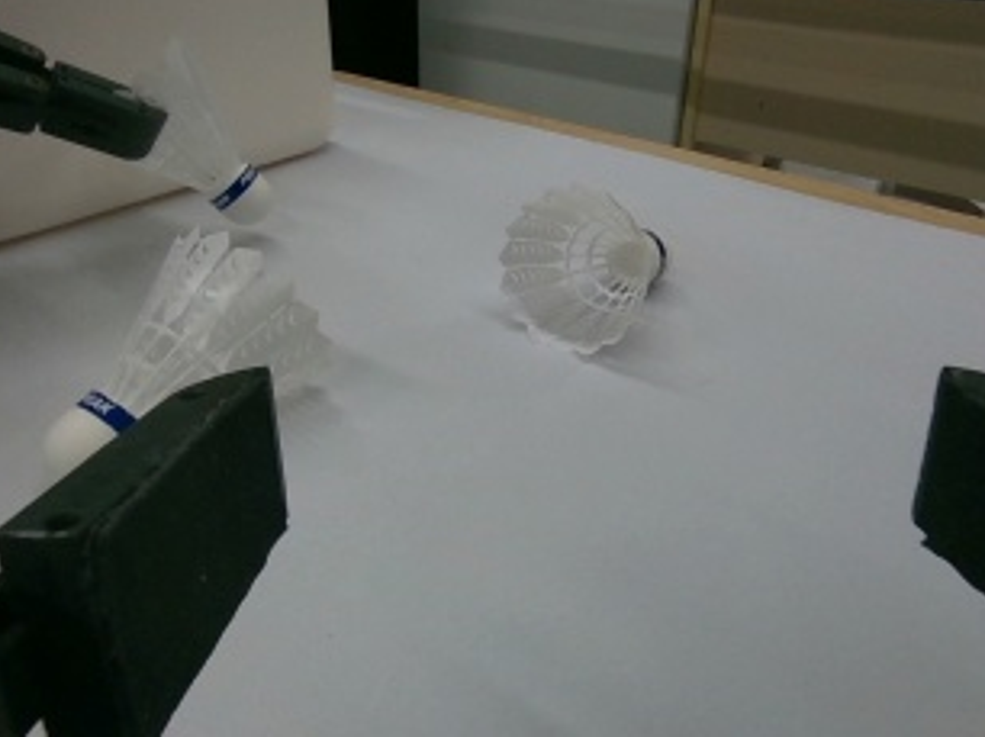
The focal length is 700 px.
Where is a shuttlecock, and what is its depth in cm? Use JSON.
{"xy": [581, 262], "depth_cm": 27.3}
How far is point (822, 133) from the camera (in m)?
1.38
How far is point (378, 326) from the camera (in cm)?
28.1
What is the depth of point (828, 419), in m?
0.24
